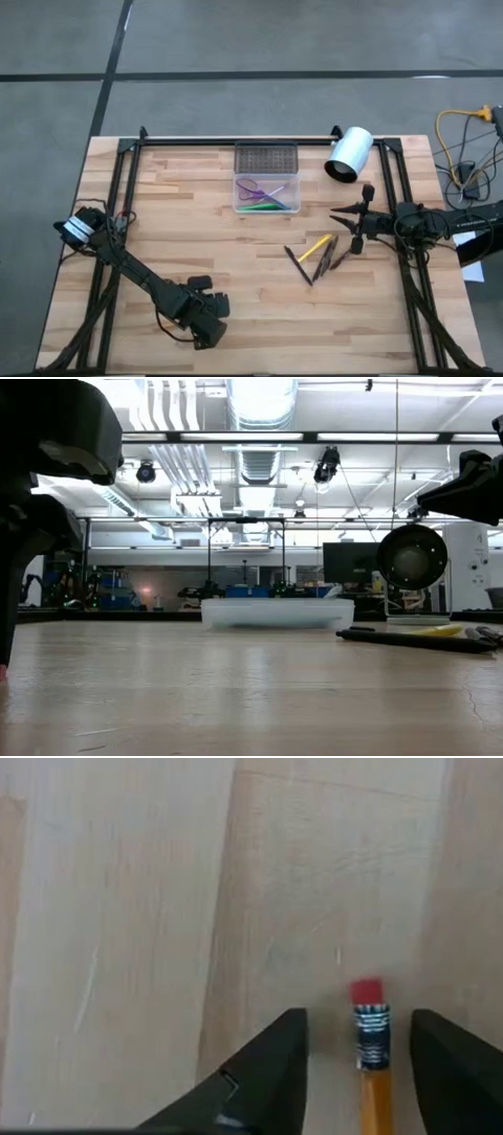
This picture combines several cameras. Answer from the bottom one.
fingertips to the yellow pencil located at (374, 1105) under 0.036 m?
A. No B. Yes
B
